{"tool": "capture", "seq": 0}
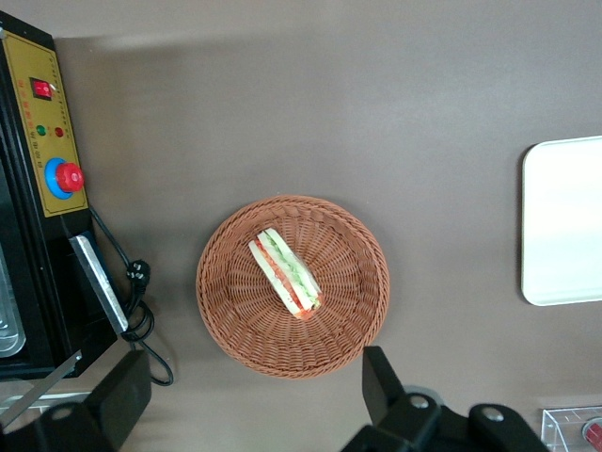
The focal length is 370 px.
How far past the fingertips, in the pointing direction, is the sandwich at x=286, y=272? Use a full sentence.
The forward distance from the fingertips along the approach axis to the sandwich at x=286, y=272 is 33.5 cm.
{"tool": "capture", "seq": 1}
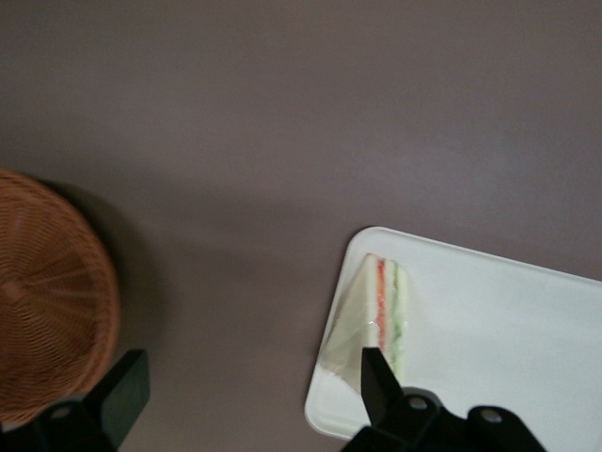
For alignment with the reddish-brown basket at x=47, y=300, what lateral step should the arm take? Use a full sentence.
Relative to the jaws, the side-to-side position of the reddish-brown basket at x=47, y=300 is 29.4 cm left.
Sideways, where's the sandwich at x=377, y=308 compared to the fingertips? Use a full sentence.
The sideways correction needed to align the end effector with the sandwich at x=377, y=308 is 9.9 cm right.
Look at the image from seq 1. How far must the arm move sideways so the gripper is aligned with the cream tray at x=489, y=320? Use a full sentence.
The lateral offset of the cream tray at x=489, y=320 from the gripper fingertips is 22.8 cm right.
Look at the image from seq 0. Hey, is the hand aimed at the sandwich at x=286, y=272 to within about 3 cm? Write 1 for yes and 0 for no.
0
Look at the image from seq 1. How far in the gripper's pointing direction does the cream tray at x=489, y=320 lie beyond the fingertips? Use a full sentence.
The axial distance from the jaws to the cream tray at x=489, y=320 is 24.2 cm.
